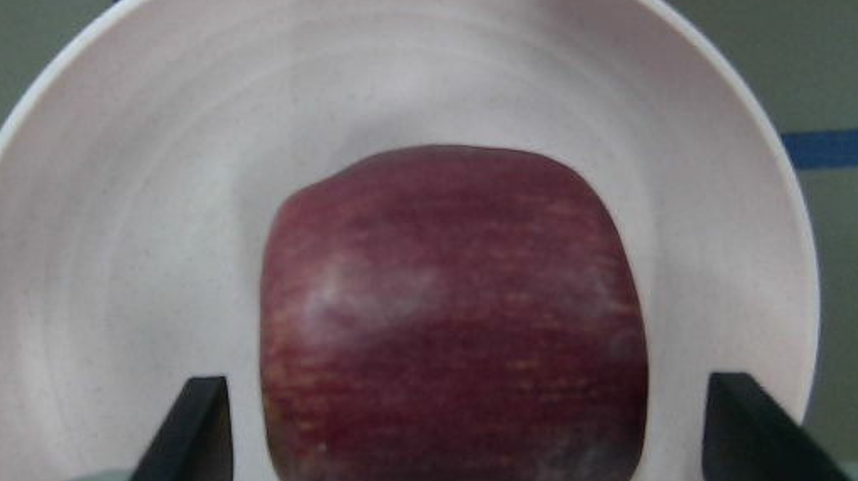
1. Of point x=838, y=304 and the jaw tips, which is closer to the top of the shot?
point x=838, y=304
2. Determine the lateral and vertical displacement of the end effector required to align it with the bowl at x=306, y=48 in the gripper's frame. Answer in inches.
1.4in to the left; 2.7in up
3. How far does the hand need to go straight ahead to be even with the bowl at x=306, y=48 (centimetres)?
about 3.2cm
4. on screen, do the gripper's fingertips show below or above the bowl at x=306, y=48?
below
